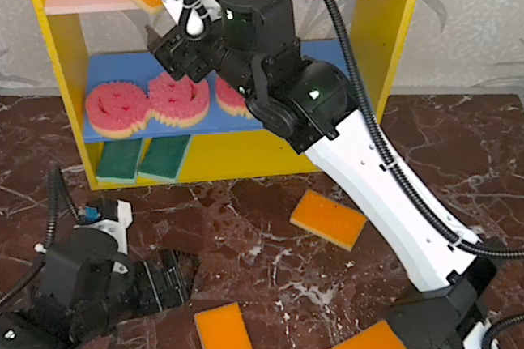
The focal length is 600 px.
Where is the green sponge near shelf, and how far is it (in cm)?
(118, 158), 109.7 cm
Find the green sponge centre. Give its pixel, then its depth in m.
(163, 162), 1.095 m
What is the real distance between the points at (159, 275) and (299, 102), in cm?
27.8
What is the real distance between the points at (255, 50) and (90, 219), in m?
0.28
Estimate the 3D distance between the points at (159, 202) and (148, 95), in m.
0.21
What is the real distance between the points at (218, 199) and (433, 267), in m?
0.56
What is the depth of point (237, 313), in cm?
91.6
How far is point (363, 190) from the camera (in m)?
0.57
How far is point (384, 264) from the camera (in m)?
0.99
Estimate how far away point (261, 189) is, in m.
1.09
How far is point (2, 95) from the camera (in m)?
1.28
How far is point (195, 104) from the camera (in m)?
0.97
